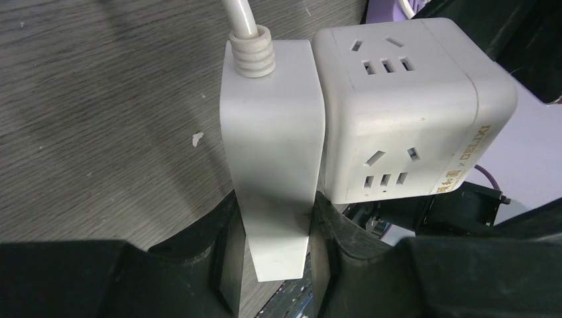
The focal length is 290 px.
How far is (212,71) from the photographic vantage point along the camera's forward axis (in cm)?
18.2

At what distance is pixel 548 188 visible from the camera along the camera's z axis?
0.56 m

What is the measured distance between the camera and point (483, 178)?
0.63 meters

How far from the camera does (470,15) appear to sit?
127 mm

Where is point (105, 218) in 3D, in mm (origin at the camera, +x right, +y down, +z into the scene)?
(-94, 31, 153)

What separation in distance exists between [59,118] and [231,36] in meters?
0.10

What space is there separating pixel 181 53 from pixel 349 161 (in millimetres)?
121

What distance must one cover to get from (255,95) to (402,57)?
0.175ft

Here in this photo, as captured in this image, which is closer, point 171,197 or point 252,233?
point 252,233

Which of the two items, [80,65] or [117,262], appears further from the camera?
[80,65]

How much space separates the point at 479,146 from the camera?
98mm

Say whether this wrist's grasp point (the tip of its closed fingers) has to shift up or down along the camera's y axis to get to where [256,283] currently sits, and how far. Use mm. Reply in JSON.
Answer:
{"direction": "down", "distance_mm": 97}

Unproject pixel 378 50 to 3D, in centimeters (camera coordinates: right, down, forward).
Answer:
(3.4, -3.9, 10.0)

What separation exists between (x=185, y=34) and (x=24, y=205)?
0.380 feet

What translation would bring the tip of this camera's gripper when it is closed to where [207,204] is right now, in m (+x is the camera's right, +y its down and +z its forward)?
(-0.050, 0.013, 0.053)

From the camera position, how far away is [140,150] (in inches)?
6.26

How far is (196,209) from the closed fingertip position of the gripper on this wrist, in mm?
75

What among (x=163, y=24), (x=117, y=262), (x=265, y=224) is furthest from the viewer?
(x=163, y=24)

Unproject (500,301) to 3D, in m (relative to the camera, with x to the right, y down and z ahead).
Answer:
(0.024, 0.015, 0.030)

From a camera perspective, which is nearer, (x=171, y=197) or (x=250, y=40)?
(x=250, y=40)

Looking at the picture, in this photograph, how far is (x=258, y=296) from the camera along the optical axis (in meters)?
0.28

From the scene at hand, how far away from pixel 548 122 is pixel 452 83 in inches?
23.72

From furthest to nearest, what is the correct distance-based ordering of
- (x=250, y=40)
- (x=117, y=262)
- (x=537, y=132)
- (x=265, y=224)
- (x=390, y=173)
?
(x=537, y=132)
(x=265, y=224)
(x=390, y=173)
(x=250, y=40)
(x=117, y=262)

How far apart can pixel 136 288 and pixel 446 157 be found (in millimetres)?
102

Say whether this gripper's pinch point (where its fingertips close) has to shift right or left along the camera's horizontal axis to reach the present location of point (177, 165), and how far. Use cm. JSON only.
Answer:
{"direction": "left", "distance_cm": 6.2}

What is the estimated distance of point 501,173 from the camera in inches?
23.95

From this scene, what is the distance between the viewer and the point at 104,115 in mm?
141
